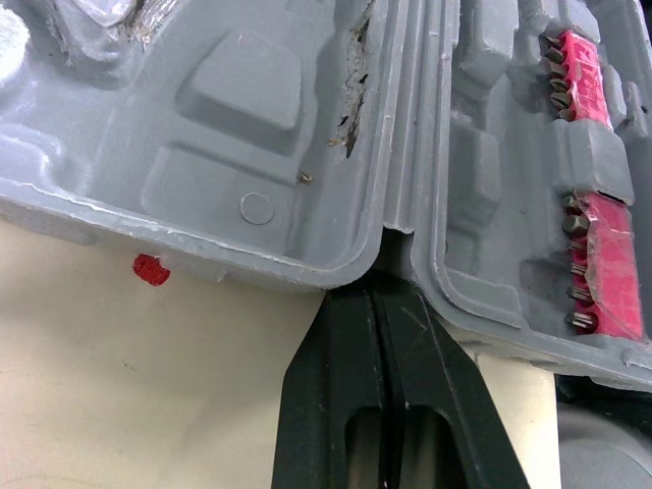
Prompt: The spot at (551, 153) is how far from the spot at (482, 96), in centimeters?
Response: 3.1

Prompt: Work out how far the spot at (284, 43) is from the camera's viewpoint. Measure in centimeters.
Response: 10.6

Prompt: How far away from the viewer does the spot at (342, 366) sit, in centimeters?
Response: 6.2

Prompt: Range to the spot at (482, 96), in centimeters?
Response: 12.9

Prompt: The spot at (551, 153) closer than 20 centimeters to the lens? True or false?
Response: True

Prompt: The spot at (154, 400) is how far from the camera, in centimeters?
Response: 8.1

